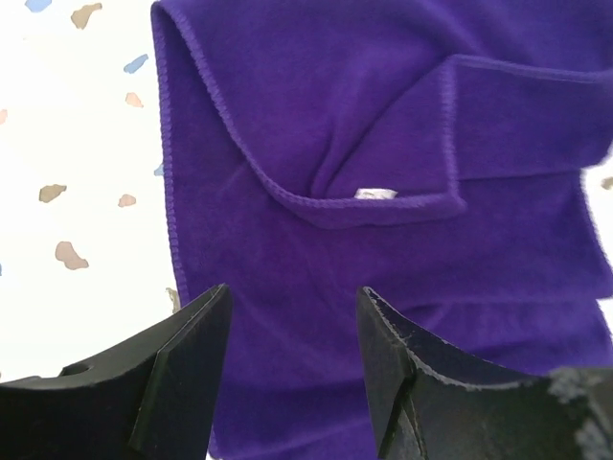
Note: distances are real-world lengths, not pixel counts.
- How far is pixel (190, 239) located from pixel (404, 200)?
- 0.125m.
- How far is pixel (556, 167) located from pixel (430, 446)?
- 0.250m.
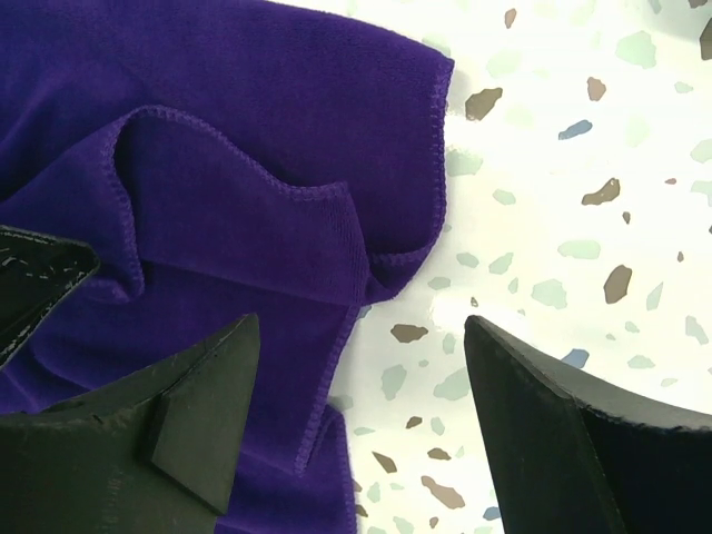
- How far is pixel (22, 280) located from pixel (664, 247)?
- 0.283m.
- How far is pixel (350, 120) located from pixel (95, 397)?
- 0.159m.
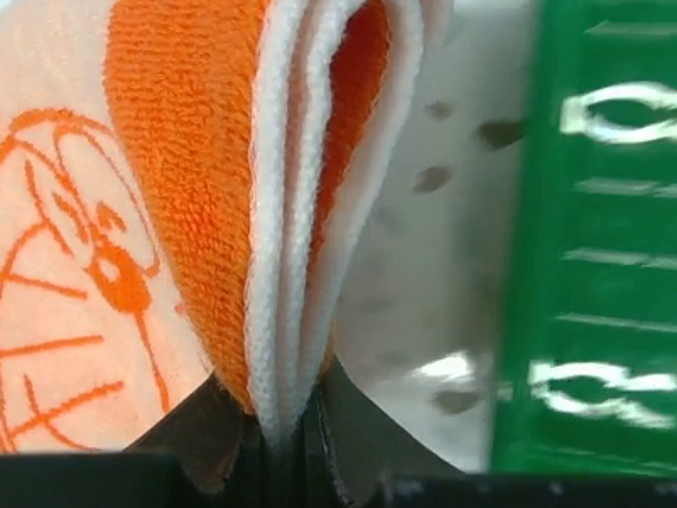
- How far is pixel (649, 41) located from pixel (505, 500)?
- 0.235m.
- How far is pixel (542, 135) located from pixel (260, 314)?
- 0.176m.
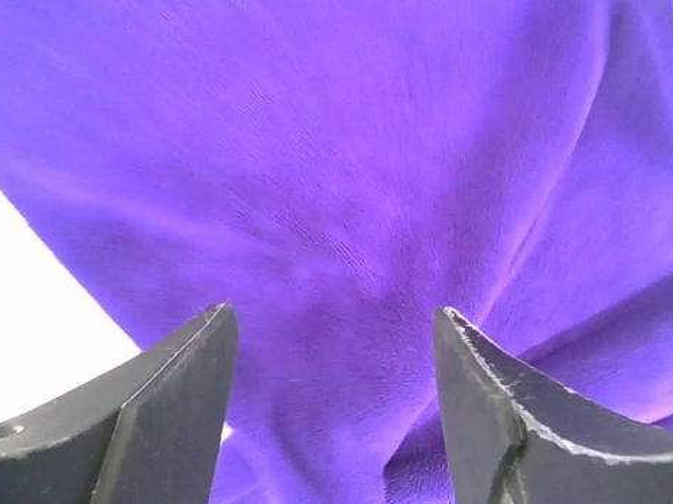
- How far is pixel (68, 493) located from pixel (38, 49)?
- 0.155m.
- How far is pixel (348, 410) located from pixel (16, 38)?
- 0.168m.
